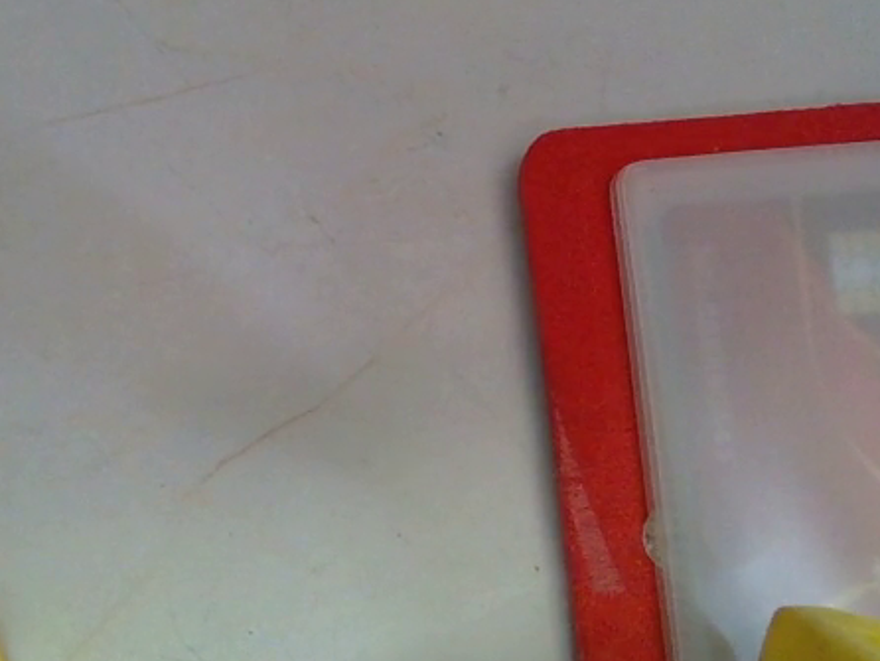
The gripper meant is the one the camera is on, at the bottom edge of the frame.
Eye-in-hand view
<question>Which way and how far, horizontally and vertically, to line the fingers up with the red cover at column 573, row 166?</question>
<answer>right 2.7cm and up 5.0cm</answer>
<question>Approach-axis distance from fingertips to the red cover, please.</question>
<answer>3.6cm</answer>
